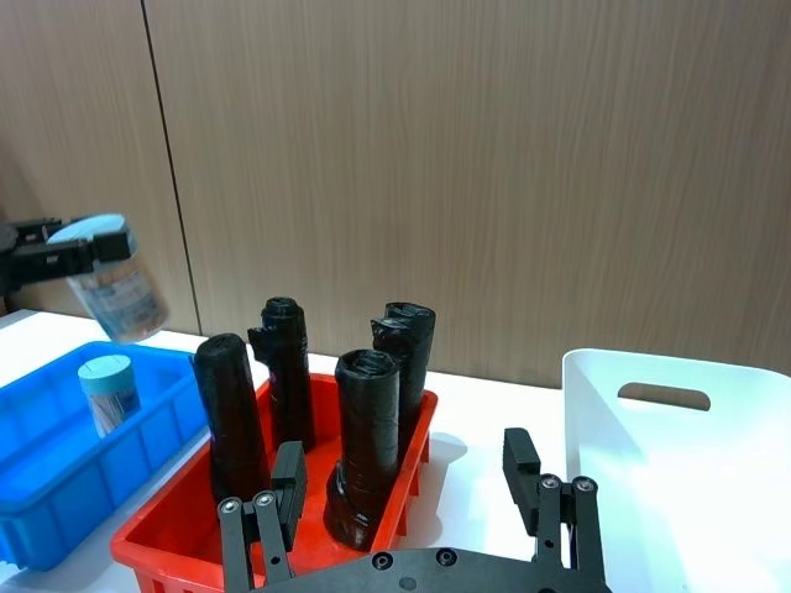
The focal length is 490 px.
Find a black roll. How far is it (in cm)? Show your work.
Location: (361, 481)
Opposite edges: (343, 448), (397, 452)
Span in the image = √((397 - 343)² + (452 - 448)²) = 54 px
Actual span ≈ 4.1 cm
Depth = focal length · actual span / span in the image = 490 · 4.1 / 54 = 37.2 cm
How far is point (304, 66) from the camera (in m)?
0.568
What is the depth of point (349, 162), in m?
0.593
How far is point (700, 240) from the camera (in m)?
0.505
